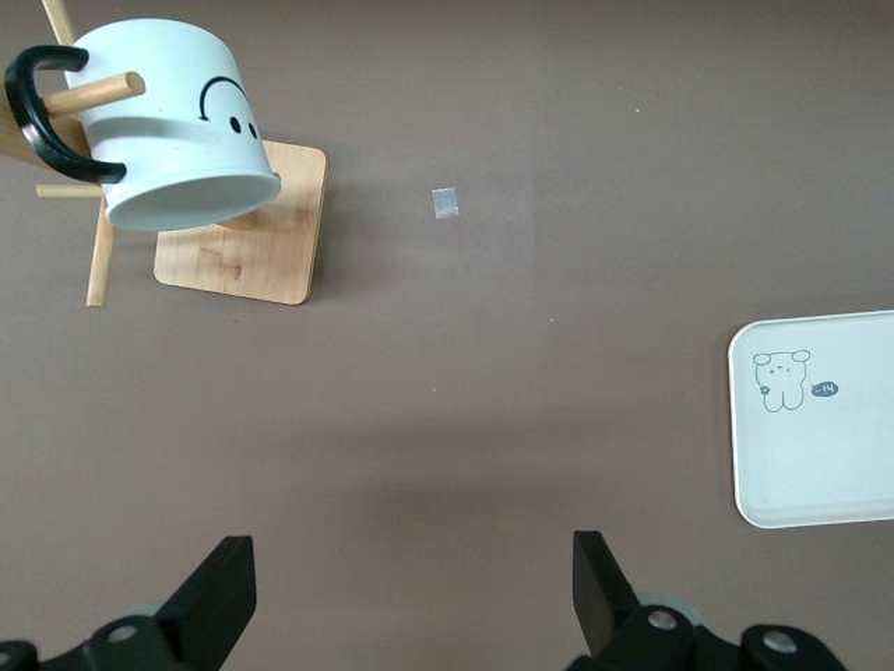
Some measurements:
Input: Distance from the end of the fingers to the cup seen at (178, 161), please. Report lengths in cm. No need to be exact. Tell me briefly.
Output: approx 22 cm
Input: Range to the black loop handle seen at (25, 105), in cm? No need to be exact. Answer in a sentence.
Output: The camera is 23 cm from the black loop handle seen at (25, 105).
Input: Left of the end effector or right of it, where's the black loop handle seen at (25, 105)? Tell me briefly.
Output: Left, that's it.
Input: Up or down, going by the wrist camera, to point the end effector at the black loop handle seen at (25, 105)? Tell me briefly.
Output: Should be up.
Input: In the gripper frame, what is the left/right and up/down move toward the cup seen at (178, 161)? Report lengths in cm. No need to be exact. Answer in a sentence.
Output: To line the gripper up with the cup seen at (178, 161) in its own frame, it should move 12 cm to the left and 14 cm up.
